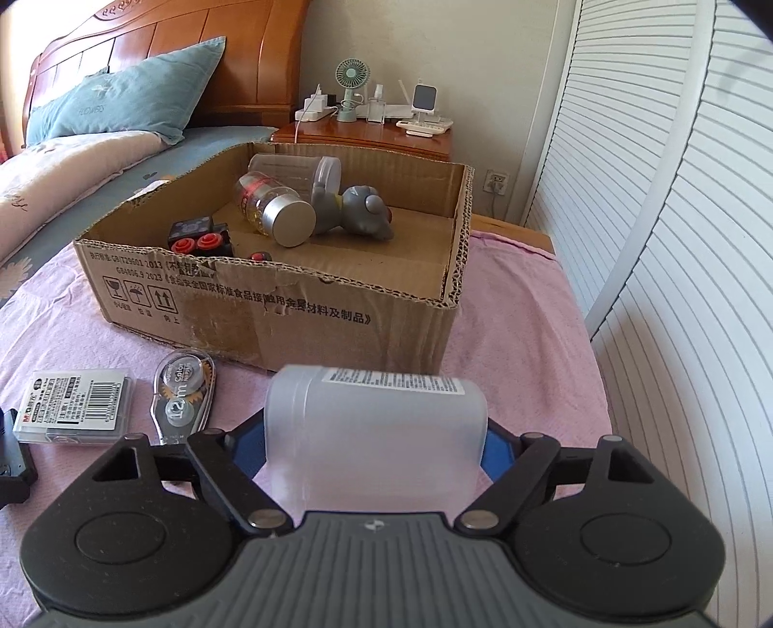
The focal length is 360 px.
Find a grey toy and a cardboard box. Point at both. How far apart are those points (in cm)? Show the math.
Grey toy: pixel (361, 210), depth ≈ 28.7 cm
Cardboard box: pixel (339, 299), depth ≈ 15.8 cm
Difference in the image plane ≈ 8.6 cm
Depth difference = 28.7 - 15.8 = 12.9 cm
Distance = √(difference in the image plane² + depth difference²) = √(8.6² + 12.9²) = 15.5 cm
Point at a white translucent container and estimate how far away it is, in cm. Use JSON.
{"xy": [352, 441], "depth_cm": 10.9}
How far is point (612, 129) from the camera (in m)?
0.558
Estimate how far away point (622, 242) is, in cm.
54.0
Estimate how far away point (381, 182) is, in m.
0.359
